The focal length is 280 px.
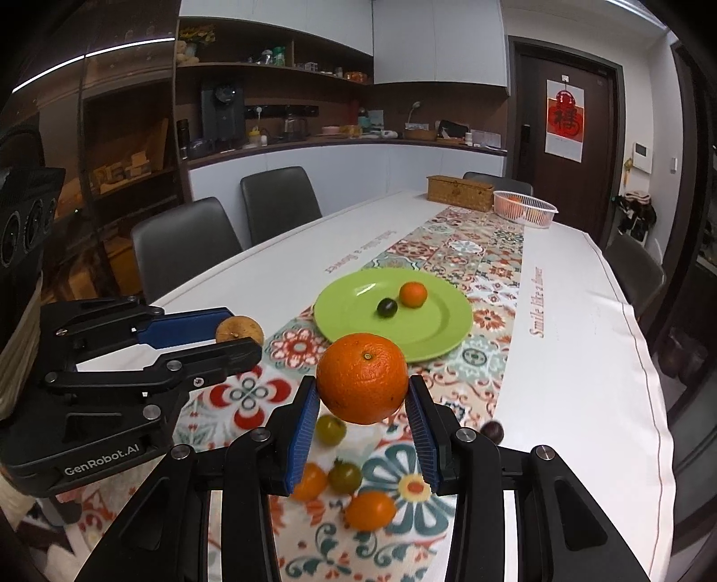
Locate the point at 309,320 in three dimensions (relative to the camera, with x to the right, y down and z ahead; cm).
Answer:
(-7.7, 1.8, 39.3)

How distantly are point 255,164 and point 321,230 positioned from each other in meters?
0.652

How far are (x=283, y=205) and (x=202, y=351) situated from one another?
1.178m

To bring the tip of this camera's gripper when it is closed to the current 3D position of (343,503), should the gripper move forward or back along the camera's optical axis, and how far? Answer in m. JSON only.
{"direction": "forward", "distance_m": 0.056}

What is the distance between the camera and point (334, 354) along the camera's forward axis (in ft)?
0.375

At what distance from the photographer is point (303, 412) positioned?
9.3 centimetres

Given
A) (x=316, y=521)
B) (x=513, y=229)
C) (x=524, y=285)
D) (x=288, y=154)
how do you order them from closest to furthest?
(x=316, y=521), (x=524, y=285), (x=513, y=229), (x=288, y=154)

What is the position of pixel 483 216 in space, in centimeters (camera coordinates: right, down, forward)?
(42.3, -32.0, 86.6)

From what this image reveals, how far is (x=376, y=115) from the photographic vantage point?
204.0 centimetres

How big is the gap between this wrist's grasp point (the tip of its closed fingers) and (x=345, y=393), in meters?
0.024

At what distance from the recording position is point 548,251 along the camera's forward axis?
0.628m

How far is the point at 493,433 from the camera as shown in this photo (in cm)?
21.1

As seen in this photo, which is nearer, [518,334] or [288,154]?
[518,334]

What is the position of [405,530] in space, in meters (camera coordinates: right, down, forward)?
(0.034, 0.174, 0.163)

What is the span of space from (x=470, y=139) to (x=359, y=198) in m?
0.999

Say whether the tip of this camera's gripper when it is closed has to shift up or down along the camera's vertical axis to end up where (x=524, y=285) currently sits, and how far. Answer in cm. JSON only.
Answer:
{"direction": "up", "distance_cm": 8.1}

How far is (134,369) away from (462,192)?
43.35 inches

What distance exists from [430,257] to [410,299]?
21.3 cm

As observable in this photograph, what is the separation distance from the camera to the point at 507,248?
629mm

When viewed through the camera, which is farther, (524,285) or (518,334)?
(524,285)

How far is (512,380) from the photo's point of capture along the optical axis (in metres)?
0.288

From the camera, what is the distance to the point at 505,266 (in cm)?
53.9

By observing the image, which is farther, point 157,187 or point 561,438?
point 157,187

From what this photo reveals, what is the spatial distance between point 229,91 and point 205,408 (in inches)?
62.51

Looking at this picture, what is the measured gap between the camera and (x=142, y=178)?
0.747 meters

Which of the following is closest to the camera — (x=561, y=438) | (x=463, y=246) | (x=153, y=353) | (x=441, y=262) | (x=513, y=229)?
(x=561, y=438)

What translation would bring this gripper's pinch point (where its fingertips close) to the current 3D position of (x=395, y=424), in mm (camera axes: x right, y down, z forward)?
(31, 77, 123)
